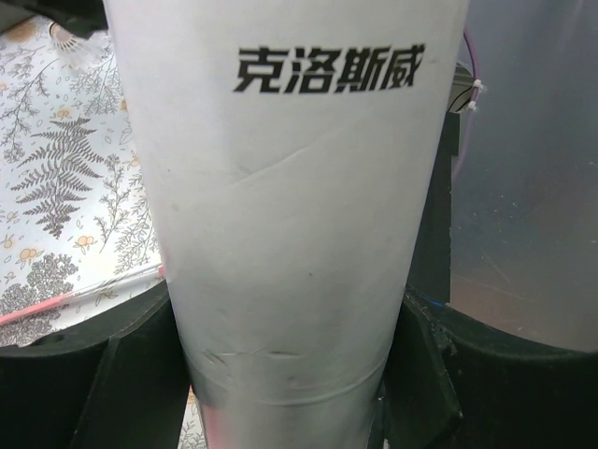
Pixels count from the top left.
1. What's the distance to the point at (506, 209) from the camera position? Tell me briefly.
Depth: 41.7 cm.
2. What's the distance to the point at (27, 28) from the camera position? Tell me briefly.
Depth: 50.2 cm.
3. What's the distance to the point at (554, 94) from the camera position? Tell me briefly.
Depth: 48.1 cm.
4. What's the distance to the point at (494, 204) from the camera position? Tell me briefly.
Depth: 41.9 cm.
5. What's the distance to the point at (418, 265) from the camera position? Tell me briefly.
Depth: 38.8 cm.
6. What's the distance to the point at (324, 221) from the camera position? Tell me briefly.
Depth: 6.1 cm.
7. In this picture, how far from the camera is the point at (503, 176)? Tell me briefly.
Roughly 43.2 cm from the viewpoint.
